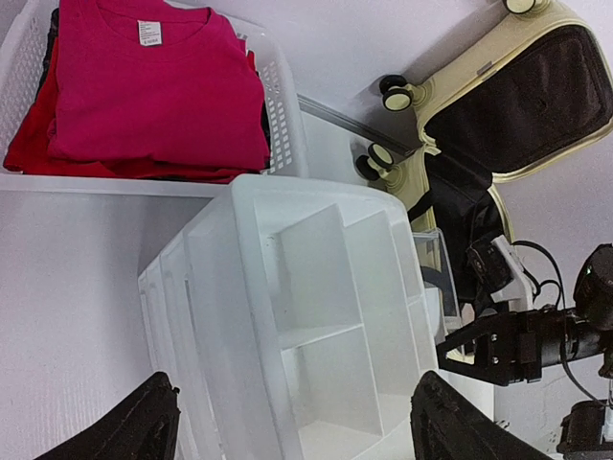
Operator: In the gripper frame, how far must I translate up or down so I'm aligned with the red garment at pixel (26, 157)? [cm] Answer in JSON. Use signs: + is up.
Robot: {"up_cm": 4.8}
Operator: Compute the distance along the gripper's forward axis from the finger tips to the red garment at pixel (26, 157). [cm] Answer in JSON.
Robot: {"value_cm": 16.1}
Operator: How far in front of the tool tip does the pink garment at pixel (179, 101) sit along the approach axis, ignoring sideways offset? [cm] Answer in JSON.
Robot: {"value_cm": 26.5}
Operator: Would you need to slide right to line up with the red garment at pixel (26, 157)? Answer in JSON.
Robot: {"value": false}
